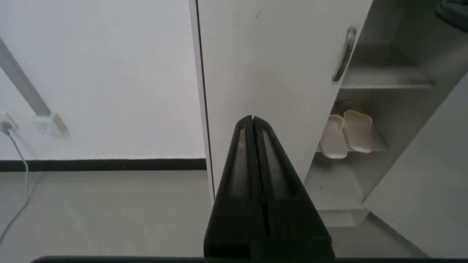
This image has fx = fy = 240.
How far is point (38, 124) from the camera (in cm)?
77.1
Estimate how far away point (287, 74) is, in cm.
38.4
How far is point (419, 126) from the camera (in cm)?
52.6
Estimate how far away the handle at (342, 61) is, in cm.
35.6
